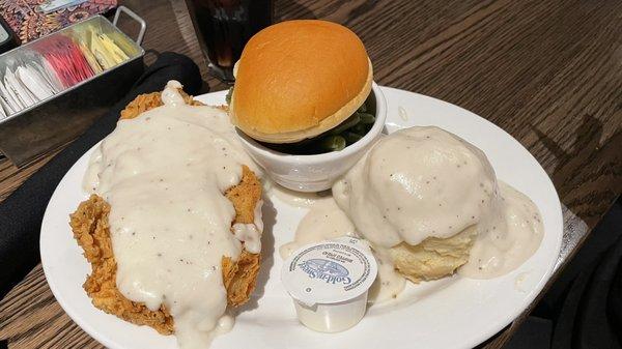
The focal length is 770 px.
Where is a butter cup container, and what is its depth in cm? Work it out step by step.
Location: (330, 283)
Opposite edges: (307, 326), (354, 238)
Size in pixels = √((354 - 307)² + (326 - 238)²) = 100 px
Physical size ≈ 5.4 cm
Depth = focal length · physical size / size in pixels = 770 · 5.4 / 100 = 41.6 cm
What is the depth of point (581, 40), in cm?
64.9
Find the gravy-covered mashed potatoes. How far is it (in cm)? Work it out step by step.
Location: (439, 207)
Opposite edges: (349, 172), (536, 246)
Size in pixels = √((536 - 349)² + (246 - 172)²) = 201 px
Physical size ≈ 11.3 cm
Depth = focal length · physical size / size in pixels = 770 · 11.3 / 201 = 43.3 cm
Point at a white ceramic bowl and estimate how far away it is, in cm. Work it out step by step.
Location: (317, 163)
Opposite edges: (269, 175), (384, 126)
Size in pixels = √((384 - 269)² + (175 - 126)²) = 125 px
Physical size ≈ 7.4 cm
Depth = focal length · physical size / size in pixels = 770 · 7.4 / 125 = 45.6 cm
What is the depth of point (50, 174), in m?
0.498
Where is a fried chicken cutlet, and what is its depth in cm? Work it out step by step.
Location: (105, 259)
Opposite edges: (84, 284), (260, 197)
Size in pixels = √((260 - 84)² + (284 - 197)²) = 196 px
Physical size ≈ 10.7 cm
Depth = focal length · physical size / size in pixels = 770 · 10.7 / 196 = 42.0 cm
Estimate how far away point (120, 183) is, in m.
0.437
